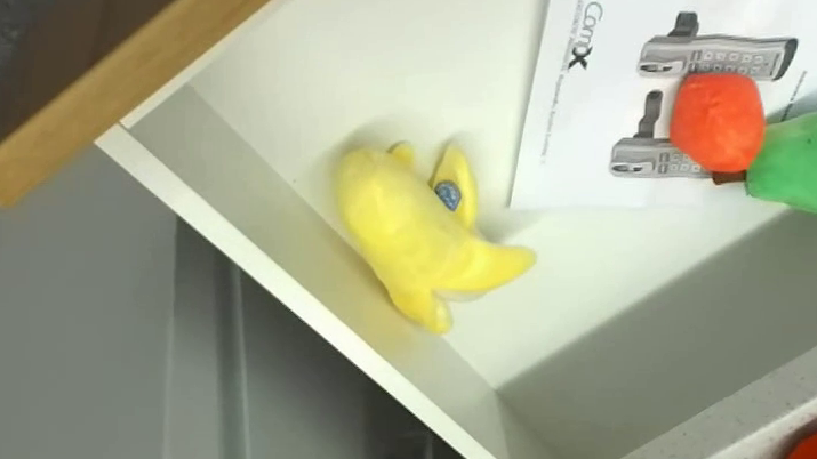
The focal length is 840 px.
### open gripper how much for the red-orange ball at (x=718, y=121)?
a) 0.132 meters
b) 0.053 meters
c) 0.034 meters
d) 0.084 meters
b)

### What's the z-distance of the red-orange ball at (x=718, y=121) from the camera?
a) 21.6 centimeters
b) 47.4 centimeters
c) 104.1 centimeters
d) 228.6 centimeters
b)

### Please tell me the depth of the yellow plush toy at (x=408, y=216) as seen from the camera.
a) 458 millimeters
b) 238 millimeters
a)

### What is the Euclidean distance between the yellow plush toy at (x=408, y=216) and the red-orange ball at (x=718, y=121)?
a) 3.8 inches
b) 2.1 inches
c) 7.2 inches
c)

